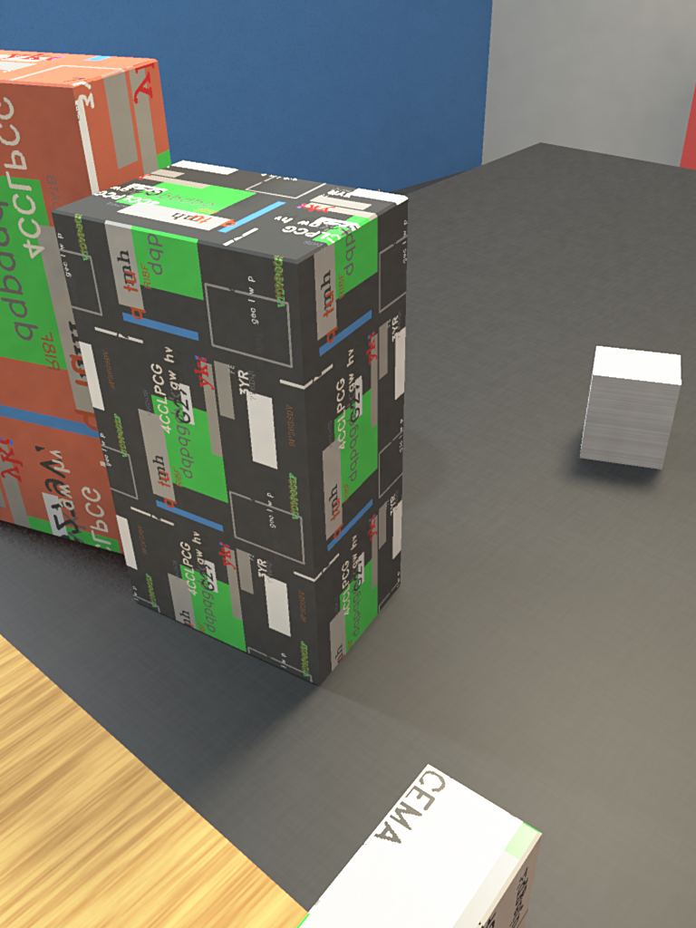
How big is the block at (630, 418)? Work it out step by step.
True size ≈ 5.8 cm
Edge pixels: (624, 463), (640, 351)
Size in pixels = √((640 - 624)² + (463 - 351)²) = 113 px
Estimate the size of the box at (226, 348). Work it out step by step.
True size ≈ 18.1 cm
Edge pixels: (221, 640), (230, 168)
Size in pixels = √((230 - 221)² + (640 - 168)²) = 472 px
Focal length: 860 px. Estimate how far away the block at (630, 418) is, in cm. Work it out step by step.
Depth = focal length · true size / size in pixels = 860 · 5.8 / 113 = 44.1 cm
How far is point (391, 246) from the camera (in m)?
0.280
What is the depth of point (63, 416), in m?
0.363
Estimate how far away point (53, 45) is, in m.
2.566
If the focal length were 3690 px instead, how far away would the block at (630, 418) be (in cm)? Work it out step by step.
Depth = focal length · true size / size in pixels = 3690 · 5.8 / 113 = 189.4 cm
